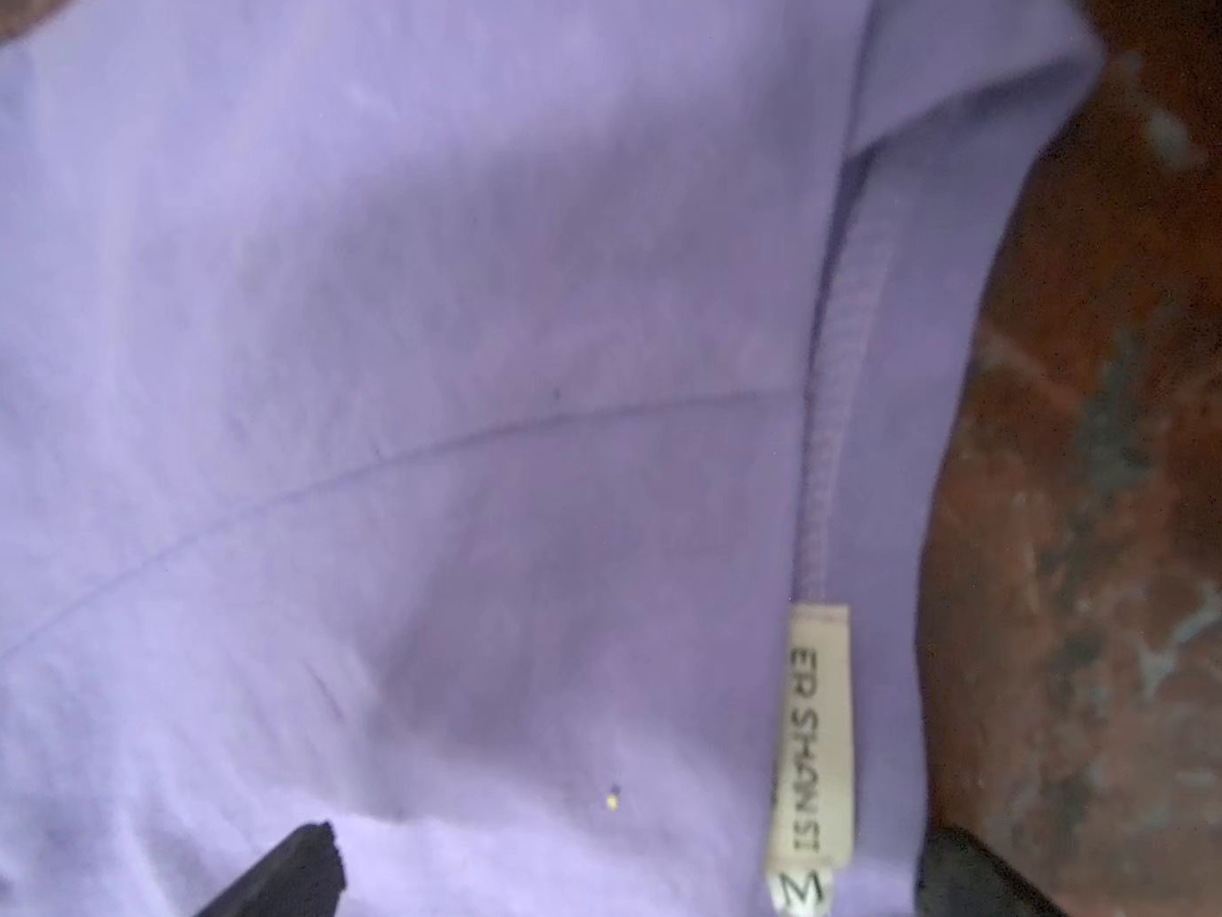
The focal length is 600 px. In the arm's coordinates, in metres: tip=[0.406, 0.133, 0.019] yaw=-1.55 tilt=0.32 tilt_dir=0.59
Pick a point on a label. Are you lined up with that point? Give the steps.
Label: at (811, 846)
Spot straight below the gripper: (622, 827)
Offset right in the picture ≈ 0.030 m
Offset up in the picture ≈ 0.000 m
Picture right, in the arm's axes = (cos(yaw), sin(yaw)) = (cos(-1.55), sin(-1.55)) = (0.021, -1.000)
Picture up, in the arm's axes = (-sin(yaw), cos(yaw)) = (1.000, 0.021)
Move = offset right × picture right + offset up × picture up = 0.030 × (0.021, -1.000) + 0.000 × (1.000, 0.021) = (0.001, -0.030) m
Target = tip + move = (0.406, 0.133) + (0.001, -0.030) = (0.407, 0.103) m
Distance to move = √(0.001² + (-0.030)²) = 0.030 m
Lined up (within 0.02 m)? 0.030 ≥ 0.02, so no
